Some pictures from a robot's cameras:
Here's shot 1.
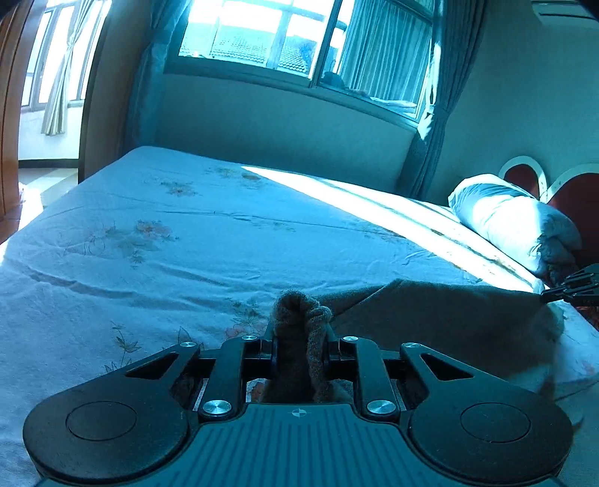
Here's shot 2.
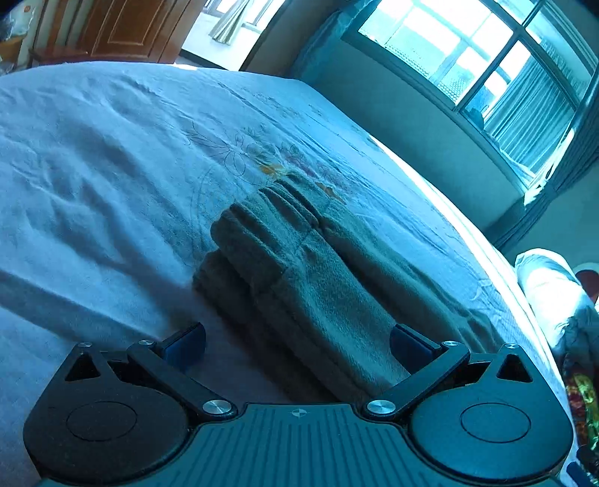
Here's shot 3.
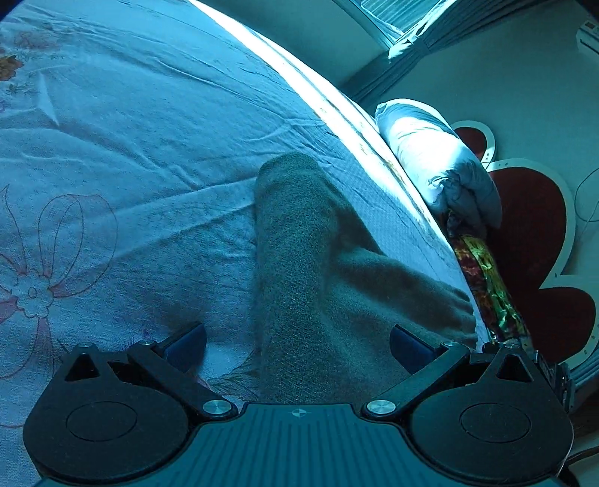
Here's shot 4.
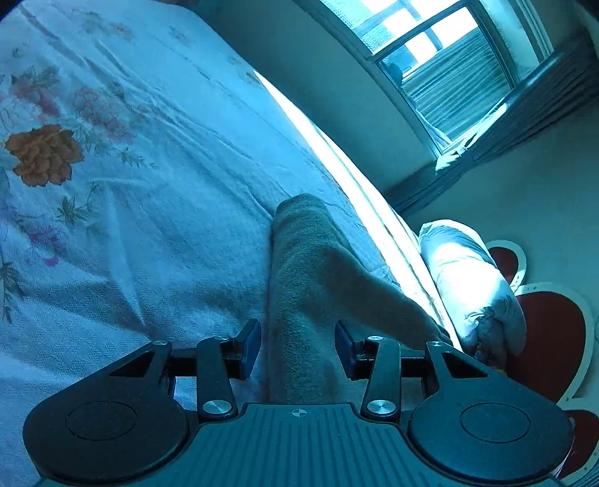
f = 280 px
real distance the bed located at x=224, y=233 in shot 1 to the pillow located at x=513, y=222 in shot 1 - 1.00 metres
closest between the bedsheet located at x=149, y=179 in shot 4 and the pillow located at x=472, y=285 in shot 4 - the bedsheet
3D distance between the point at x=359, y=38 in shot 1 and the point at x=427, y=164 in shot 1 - 1.06 metres
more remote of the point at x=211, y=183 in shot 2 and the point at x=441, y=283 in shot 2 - the point at x=441, y=283 in shot 2
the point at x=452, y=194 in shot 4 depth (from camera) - 1.60 metres
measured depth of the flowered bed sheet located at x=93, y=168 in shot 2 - 0.15 metres
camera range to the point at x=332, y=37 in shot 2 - 1.17 metres
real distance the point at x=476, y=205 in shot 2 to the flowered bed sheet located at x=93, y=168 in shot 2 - 1.94 metres
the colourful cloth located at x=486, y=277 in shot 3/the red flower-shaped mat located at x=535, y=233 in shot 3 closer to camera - the colourful cloth
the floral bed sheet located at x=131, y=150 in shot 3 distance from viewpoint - 0.15 metres
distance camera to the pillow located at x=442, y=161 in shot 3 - 0.77 metres
